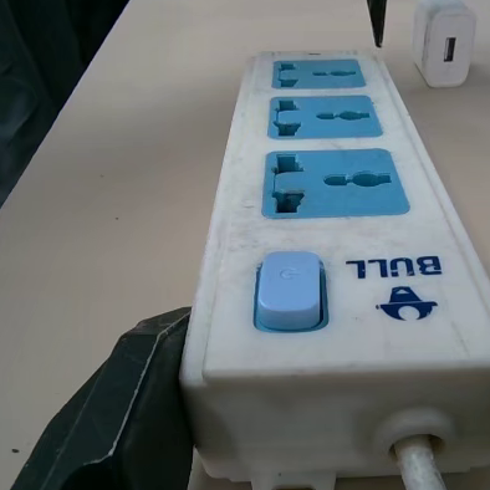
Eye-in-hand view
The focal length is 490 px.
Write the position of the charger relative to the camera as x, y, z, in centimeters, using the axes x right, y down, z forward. (6.1, -10.7, 22.2)
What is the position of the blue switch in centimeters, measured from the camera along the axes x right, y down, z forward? (-0.3, 0.2, 7.9)
